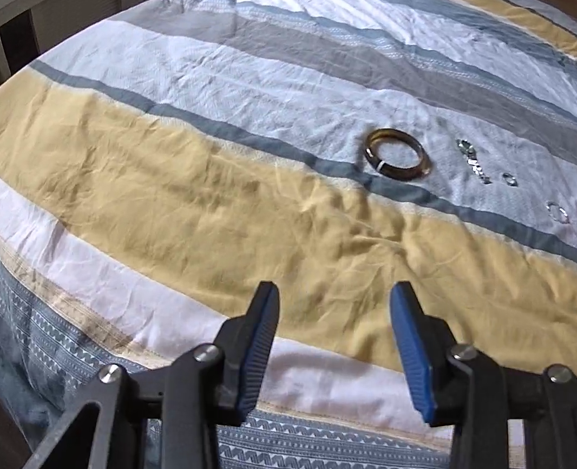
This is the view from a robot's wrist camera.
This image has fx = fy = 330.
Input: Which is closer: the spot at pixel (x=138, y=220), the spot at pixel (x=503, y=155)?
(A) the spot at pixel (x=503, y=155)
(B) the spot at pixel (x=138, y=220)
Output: B
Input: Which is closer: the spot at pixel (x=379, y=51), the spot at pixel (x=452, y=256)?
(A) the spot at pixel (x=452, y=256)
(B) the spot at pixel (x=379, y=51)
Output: A
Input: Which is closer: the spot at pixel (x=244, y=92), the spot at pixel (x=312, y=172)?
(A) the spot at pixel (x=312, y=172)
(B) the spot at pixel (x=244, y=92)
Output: A
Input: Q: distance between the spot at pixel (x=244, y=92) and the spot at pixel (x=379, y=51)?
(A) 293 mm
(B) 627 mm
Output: A
